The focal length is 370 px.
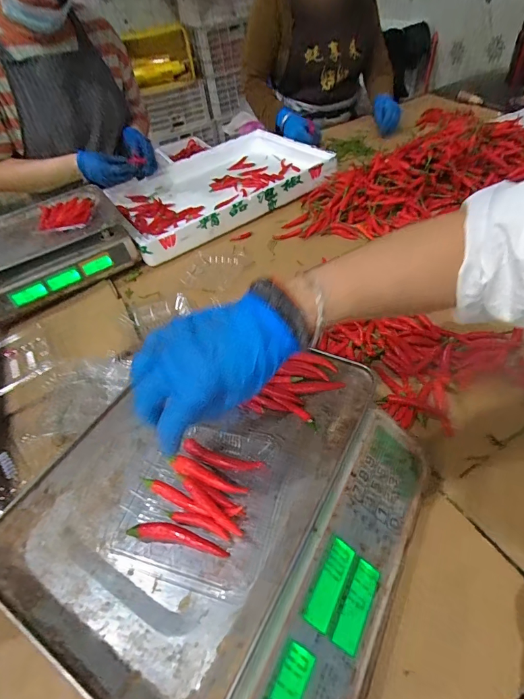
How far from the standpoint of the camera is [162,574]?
29.2cm

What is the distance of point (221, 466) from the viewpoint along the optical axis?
33.6 cm

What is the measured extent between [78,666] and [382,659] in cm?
24.8

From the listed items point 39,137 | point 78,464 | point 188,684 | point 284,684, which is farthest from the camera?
point 39,137

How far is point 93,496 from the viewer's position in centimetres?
34.3

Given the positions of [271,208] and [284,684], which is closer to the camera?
[284,684]

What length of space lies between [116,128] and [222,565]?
1.003 meters

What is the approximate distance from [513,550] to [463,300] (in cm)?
26.8

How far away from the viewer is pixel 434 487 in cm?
42.2

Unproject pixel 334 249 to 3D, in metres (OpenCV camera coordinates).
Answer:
(0.144, -0.199, 0.742)

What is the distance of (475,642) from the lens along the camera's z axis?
1.079ft

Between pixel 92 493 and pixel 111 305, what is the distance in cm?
42.5

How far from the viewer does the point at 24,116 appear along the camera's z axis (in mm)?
823

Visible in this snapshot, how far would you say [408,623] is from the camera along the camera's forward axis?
0.345 m

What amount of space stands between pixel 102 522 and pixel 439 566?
32.4cm

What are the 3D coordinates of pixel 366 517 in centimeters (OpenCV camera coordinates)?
(9.8, 15.8, 35.2)

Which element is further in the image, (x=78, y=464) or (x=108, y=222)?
(x=108, y=222)

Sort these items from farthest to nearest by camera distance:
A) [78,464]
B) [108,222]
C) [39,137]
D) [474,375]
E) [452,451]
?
[39,137], [108,222], [474,375], [452,451], [78,464]

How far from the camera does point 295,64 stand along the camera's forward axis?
1.076 metres

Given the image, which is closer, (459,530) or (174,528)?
(174,528)

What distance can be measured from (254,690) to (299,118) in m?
1.189

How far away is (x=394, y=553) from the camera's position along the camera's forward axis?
13.67 inches

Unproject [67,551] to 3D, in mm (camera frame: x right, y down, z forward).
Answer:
(-161, 167, 312)
